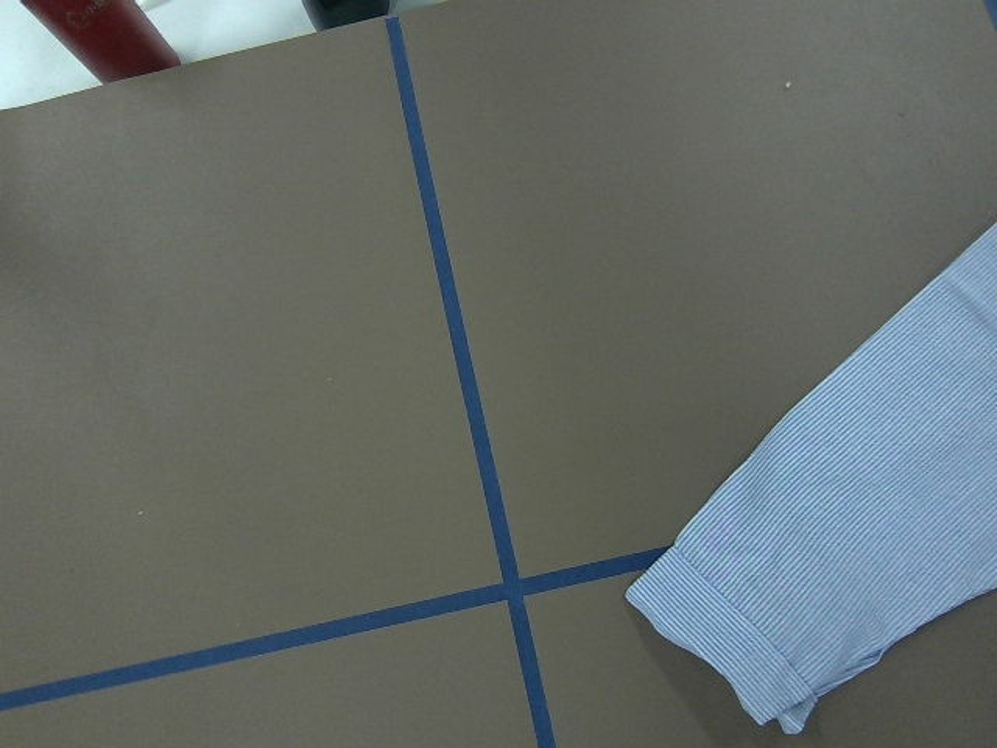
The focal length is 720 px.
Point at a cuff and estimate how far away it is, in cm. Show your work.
Pixel: (690, 614)
Endpoints: (710, 663), (749, 623)
Apparent size = √((749 − 710)² + (663 − 623)²) = 56 px
True size ≈ 3.2 cm
Depth = focal length × true size ÷ apparent size = 720 × 3.2 ÷ 56 = 41.1 cm
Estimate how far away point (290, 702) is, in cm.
42.8
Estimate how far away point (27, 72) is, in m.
0.623
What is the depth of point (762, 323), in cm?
45.4
